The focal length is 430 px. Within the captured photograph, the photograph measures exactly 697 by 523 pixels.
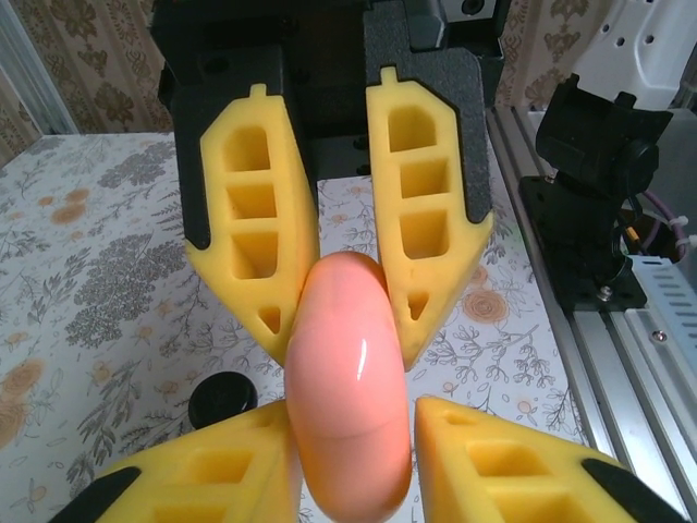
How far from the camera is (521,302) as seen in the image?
0.375 metres

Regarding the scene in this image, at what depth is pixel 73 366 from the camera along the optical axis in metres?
0.352

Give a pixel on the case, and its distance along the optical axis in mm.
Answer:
[345, 393], 66 mm

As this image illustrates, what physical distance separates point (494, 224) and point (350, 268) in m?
0.397

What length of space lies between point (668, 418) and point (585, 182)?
187mm

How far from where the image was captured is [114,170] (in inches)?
23.20

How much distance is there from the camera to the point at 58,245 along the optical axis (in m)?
0.474

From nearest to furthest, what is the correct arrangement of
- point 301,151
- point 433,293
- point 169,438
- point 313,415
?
point 313,415
point 433,293
point 301,151
point 169,438

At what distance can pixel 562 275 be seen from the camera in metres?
0.382

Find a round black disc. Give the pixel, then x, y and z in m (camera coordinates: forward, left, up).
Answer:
(224, 398), at (0.301, 0.091, -0.097)

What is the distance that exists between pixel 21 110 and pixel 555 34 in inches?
32.75

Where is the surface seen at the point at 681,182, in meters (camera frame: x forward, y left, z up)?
(0.500, -0.392, 0.095)

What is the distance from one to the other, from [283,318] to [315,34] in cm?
7.0

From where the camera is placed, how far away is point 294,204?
3.76 inches

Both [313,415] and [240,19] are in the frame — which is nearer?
[313,415]

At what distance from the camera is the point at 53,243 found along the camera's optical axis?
0.476 meters

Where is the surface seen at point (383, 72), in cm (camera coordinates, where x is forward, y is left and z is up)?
(9.4, -0.7, 4.2)

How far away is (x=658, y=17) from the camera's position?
27.7 centimetres

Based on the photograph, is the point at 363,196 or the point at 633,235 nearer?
the point at 633,235
